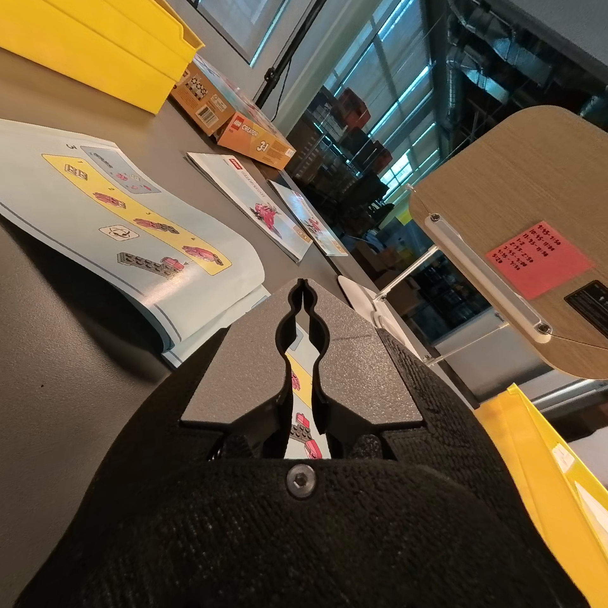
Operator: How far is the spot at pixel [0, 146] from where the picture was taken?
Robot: 15.5 cm.
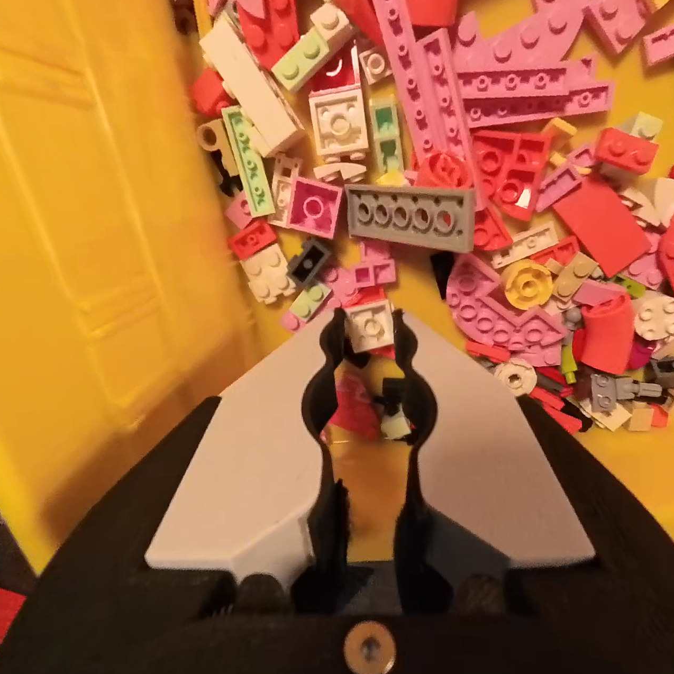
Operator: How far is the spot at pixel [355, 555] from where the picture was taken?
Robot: 14.5 cm.
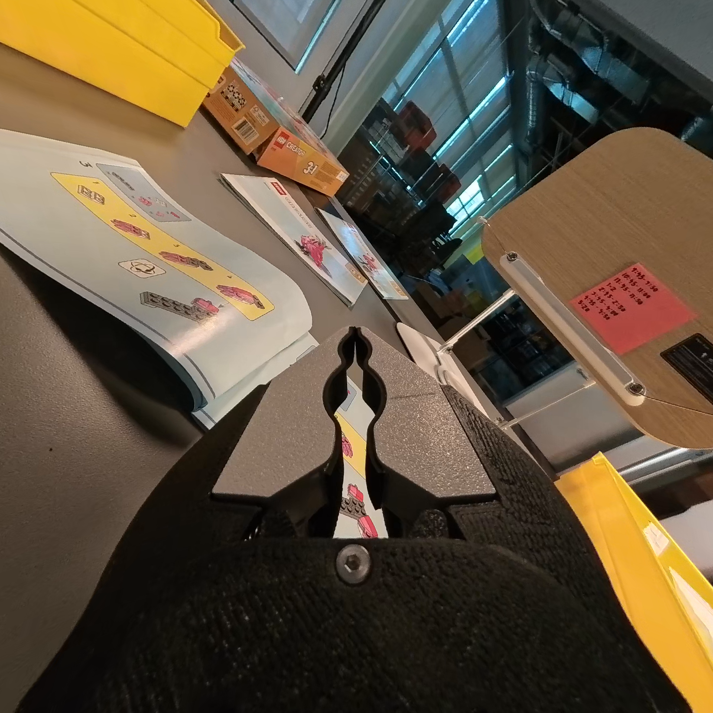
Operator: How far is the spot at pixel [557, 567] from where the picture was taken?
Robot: 5.3 cm.
